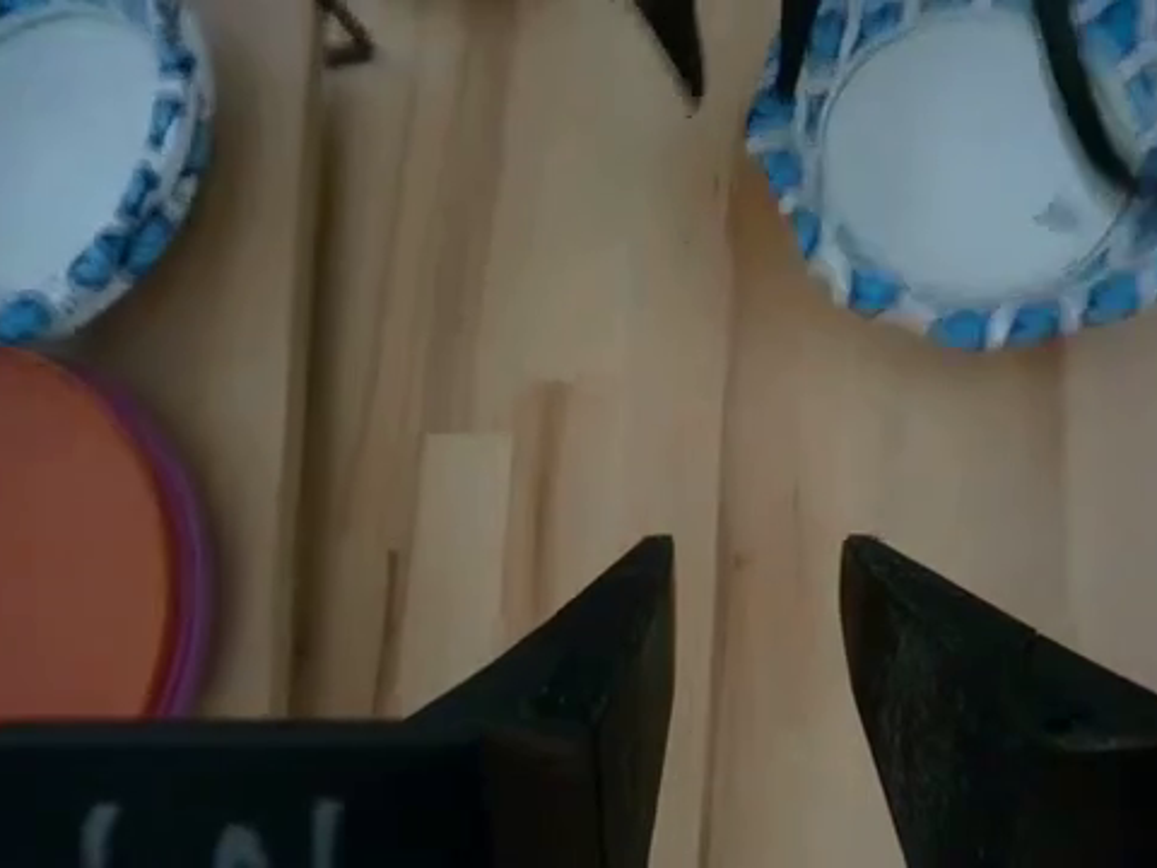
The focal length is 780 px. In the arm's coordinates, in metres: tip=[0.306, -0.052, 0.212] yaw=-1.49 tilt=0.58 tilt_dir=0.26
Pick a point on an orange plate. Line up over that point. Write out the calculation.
Orange plate: at (47, 538)
Spot straight below the gripper: (790, 607)
Gap right in the picture ≈ -0.275 m
Gap up in the picture ≈ 0.025 m
Picture right, in the arm's axes = (cos(yaw), sin(yaw)) = (cos(-1.49), sin(-1.49)) = (0.081, -0.997)
Picture up, in the arm's axes = (-sin(yaw), cos(yaw)) = (0.997, 0.081)
Move = gap right * picture right + gap up * picture up = -0.275 * (0.081, -0.997) + 0.025 * (0.997, 0.081) = (0.003, 0.276) m
New position = tip + move = (0.306, -0.052) + (0.003, 0.276) = (0.309, 0.224) m
Length of the move = sqrt(0.003^2 + 0.276^2) = 0.276 m
Lined up to begin with (within 0.02 m)? 0.276 >= 0.02, so no
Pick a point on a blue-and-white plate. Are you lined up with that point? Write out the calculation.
Blue-and-white plate: at (68, 85)
Spot straight below the gripper: (790, 607)
Gap right in the picture ≈ -0.309 m
Gap up in the picture ≈ 0.226 m
Picture right, in the arm's axes = (cos(yaw), sin(yaw)) = (cos(-1.49), sin(-1.49)) = (0.081, -0.997)
Picture up, in the arm's axes = (-sin(yaw), cos(yaw)) = (0.997, 0.081)
Move = gap right * picture right + gap up * picture up = -0.309 * (0.081, -0.997) + 0.226 * (0.997, 0.081) = (0.200, 0.326) m
New position = tip + move = (0.306, -0.052) + (0.200, 0.326) = (0.506, 0.274) m
Length of the move = sqrt(0.200^2 + 0.326^2) = 0.382 m
Lined up (within 0.02 m)? 0.382 >= 0.02, so no
